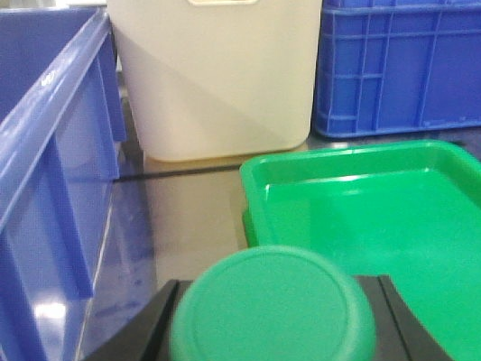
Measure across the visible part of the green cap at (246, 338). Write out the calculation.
True span: about 3.4 cm
Opposite edges: (171, 338), (374, 338)
Span in the image = 374 - 171 = 203 px
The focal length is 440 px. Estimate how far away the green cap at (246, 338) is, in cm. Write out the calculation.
Distance = focal length * true span / span in the image = 440 * 3.4 / 203 = 7.4 cm
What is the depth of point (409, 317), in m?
0.092
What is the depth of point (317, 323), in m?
0.077
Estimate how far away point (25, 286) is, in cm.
20.8
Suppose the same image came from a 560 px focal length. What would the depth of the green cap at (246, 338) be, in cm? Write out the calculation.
Distance = focal length * true span / span in the image = 560 * 3.4 / 203 = 9.4 cm
